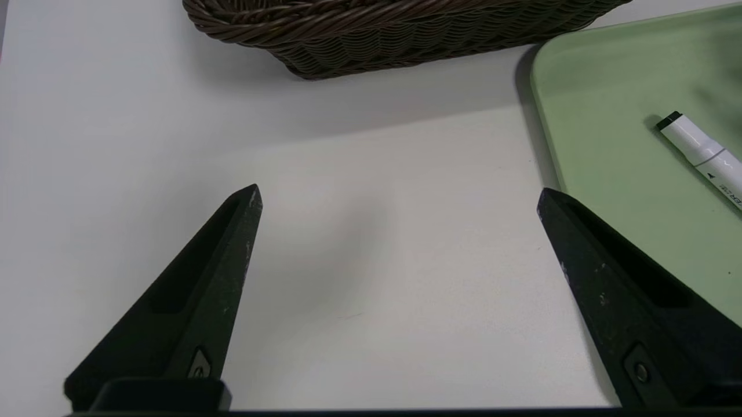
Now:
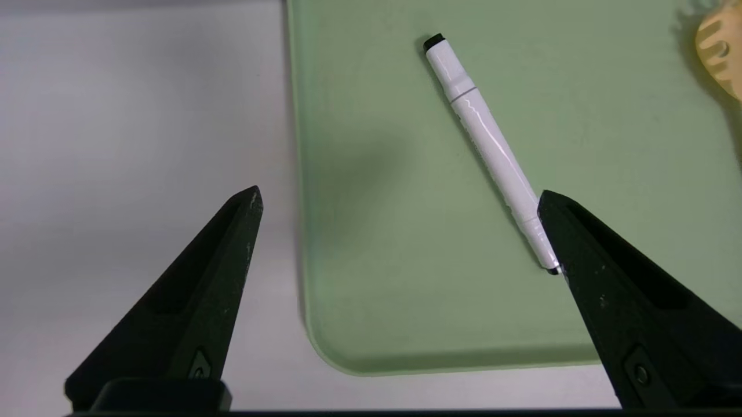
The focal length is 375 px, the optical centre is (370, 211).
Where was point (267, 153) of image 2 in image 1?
[534, 226]
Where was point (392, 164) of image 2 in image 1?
[654, 224]
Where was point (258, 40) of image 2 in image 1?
[507, 135]
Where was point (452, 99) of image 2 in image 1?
[701, 162]
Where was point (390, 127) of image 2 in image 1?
[643, 192]
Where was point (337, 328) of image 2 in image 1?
hidden
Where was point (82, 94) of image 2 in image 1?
[362, 193]
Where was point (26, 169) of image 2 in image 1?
[317, 261]
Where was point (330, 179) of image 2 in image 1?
hidden
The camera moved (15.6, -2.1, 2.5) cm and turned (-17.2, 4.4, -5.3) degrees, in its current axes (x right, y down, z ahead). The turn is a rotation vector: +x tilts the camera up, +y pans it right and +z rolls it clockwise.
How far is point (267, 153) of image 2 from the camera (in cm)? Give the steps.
In image 1: (534, 226)
Lens distortion: small
Corrected for the turn = (534, 226) rotated by (17.2, -4.4, 5.3) degrees = (508, 127)
Shift in x = 508 - 267 = 241 px
Pixels from centre = 508 - 370 = 138 px
Depth = (focal length * move right - pixels from centre * move ahead) / shift = (375 * 15.6 - 138 * 2.5) / 241 = (5850 - 345) / 241 = 5505 / 241 = 22.8 cm
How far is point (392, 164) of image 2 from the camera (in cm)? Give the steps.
In image 1: (654, 224)
Lens distortion: small
Corrected for the turn = (654, 224) rotated by (17.2, -4.4, 5.3) degrees = (620, 136)
Shift in x = 620 - 392 = 228 px
Pixels from centre = 620 - 370 = 250 px
Depth = (focal length * move right - pixels from centre * move ahead) / shift = (375 * 15.6 - 250 * 2.5) / 228 = (5850 - 625) / 228 = 5225 / 228 = 22.9 cm
